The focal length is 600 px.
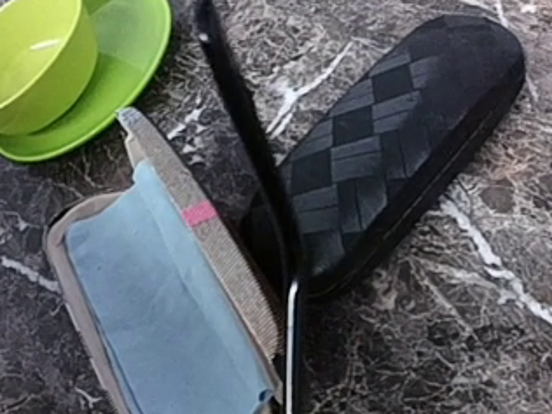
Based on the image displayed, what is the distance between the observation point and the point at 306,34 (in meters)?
0.337

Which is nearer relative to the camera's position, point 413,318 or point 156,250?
point 413,318

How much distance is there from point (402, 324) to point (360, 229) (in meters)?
0.045

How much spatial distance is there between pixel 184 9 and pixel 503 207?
0.253m

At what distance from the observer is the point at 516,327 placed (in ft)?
0.732

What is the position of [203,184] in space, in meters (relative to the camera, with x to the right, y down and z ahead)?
(-0.038, -0.012, 0.313)

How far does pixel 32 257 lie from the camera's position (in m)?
0.335

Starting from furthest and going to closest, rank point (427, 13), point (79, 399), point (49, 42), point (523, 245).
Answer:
point (49, 42) → point (427, 13) → point (79, 399) → point (523, 245)

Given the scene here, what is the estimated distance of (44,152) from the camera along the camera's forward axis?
353 millimetres

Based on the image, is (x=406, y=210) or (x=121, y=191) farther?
(x=121, y=191)

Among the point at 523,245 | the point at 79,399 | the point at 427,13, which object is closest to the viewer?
the point at 523,245

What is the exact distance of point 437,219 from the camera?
257mm

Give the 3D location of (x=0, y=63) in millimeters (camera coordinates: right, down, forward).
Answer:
(-195, -104, 389)

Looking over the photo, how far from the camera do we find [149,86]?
0.365 metres

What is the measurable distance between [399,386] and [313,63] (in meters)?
0.181

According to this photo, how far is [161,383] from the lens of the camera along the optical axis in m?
0.247

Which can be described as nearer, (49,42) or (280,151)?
(280,151)

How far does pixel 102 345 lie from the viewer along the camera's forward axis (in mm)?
257

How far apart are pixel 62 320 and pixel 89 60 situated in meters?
0.162

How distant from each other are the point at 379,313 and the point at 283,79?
14.6 cm

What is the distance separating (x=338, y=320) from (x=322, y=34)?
0.555 feet

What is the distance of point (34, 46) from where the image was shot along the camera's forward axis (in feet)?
1.299

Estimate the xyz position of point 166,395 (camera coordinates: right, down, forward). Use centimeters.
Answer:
(-4.7, 8.0, 24.4)
